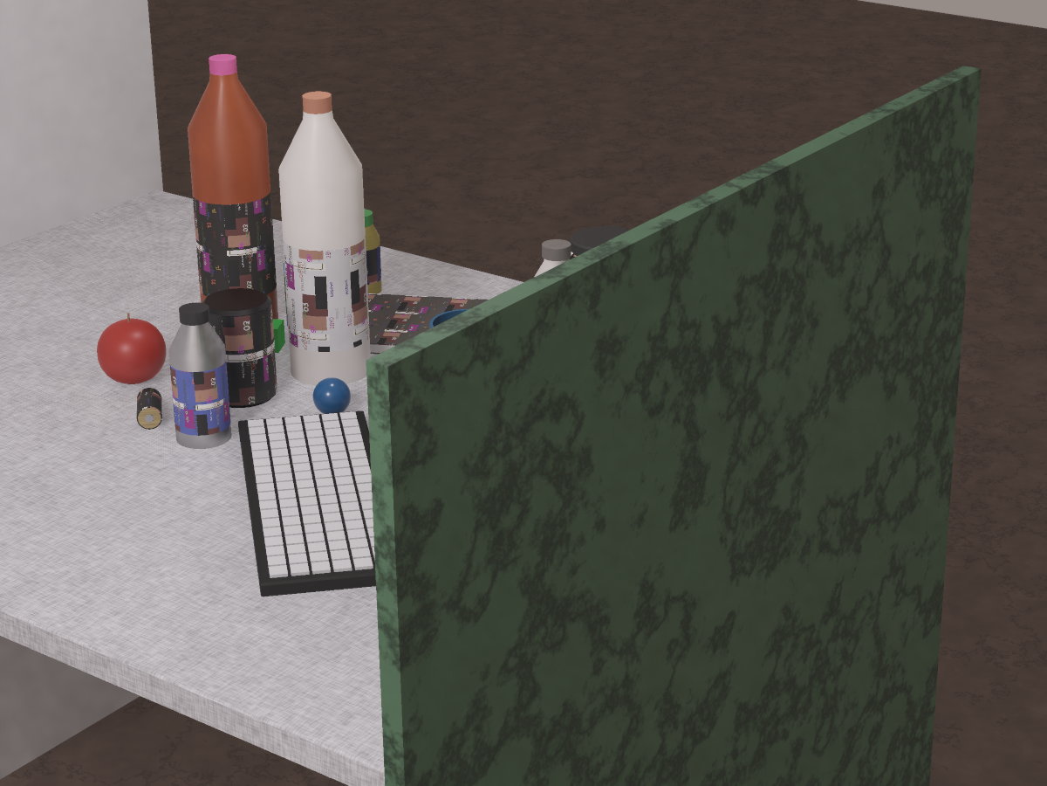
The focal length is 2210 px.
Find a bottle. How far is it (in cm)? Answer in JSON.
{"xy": [325, 250], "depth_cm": 232.9}
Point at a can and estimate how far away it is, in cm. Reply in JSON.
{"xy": [246, 343], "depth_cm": 231.0}
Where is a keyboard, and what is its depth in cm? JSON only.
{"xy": [310, 501], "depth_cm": 209.7}
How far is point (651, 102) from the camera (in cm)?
600.0
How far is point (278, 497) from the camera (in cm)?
210.9
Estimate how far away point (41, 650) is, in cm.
193.1
